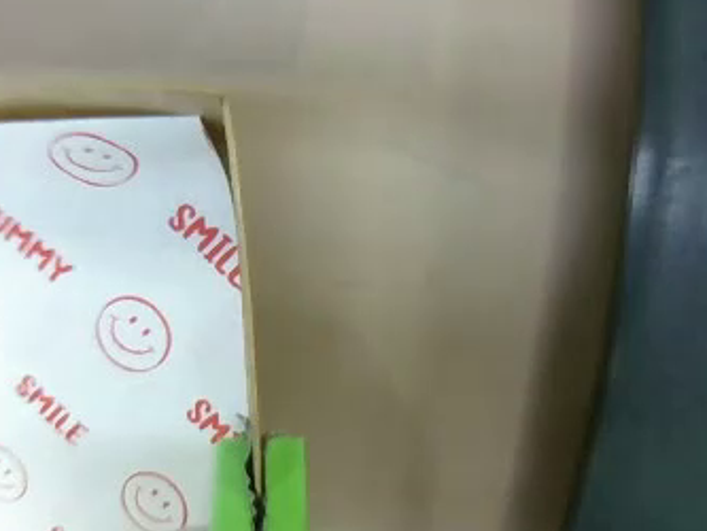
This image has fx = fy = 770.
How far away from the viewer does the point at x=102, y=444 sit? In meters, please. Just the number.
0.158
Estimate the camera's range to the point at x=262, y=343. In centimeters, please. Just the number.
20.1
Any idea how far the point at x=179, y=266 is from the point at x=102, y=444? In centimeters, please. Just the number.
4.5
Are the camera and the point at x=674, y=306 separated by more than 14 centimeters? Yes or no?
Yes.
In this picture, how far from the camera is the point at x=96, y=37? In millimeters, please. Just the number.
183
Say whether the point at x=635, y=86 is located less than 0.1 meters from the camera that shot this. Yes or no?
No.
